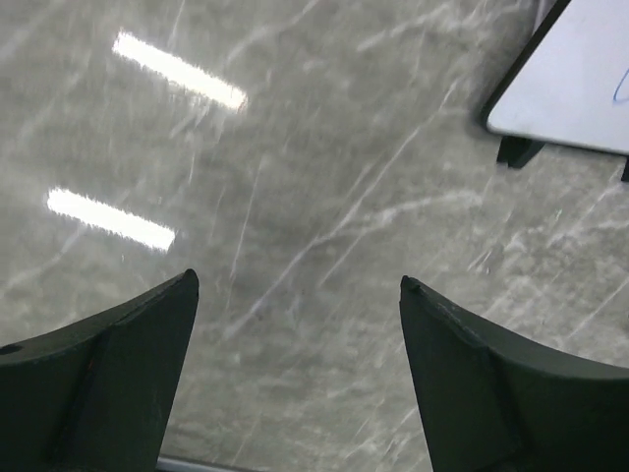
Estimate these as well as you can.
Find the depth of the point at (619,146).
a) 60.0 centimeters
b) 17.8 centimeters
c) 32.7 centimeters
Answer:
c
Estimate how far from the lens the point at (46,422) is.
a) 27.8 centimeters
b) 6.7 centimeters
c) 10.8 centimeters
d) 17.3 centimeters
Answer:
b
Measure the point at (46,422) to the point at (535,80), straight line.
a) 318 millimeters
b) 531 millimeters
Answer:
a
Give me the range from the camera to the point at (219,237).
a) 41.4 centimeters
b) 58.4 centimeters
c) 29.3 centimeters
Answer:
c
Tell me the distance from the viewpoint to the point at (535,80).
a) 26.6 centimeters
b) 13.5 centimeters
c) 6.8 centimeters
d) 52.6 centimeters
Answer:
a
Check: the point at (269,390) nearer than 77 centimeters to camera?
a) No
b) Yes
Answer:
b
